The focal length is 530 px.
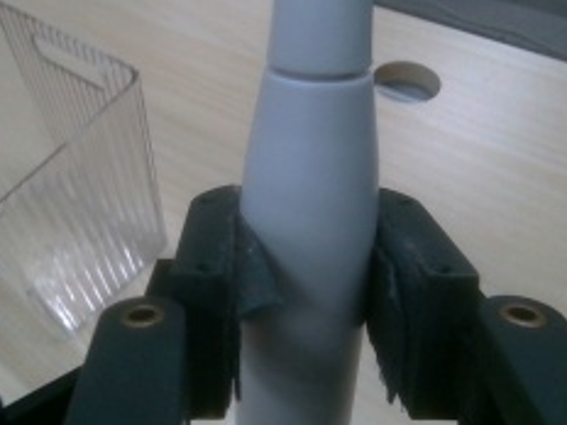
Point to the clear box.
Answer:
(8, 150)

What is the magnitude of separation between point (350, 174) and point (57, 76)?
0.222m

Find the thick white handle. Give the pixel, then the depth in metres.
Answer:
(309, 194), 0.082 metres

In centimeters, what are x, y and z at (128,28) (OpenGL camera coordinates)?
(-13.3, 15.8, -44.0)

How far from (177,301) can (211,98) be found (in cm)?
32.8

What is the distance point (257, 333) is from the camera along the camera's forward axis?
0.094 m

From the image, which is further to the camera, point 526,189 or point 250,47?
point 250,47

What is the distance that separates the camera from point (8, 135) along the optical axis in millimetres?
291

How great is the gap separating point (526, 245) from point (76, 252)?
24.2 cm

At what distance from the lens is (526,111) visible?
0.380 meters

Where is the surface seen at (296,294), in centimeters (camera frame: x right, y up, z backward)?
(0.2, -1.3, -8.9)

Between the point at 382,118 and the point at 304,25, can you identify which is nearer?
the point at 304,25

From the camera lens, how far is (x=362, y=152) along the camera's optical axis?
0.083 meters

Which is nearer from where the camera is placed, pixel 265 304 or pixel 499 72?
pixel 265 304

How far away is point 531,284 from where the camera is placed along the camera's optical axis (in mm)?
293

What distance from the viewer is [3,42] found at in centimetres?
26.2

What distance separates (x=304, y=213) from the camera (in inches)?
3.29

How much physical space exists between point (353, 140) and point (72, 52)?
7.99 inches

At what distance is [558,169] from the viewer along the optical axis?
34.6 cm
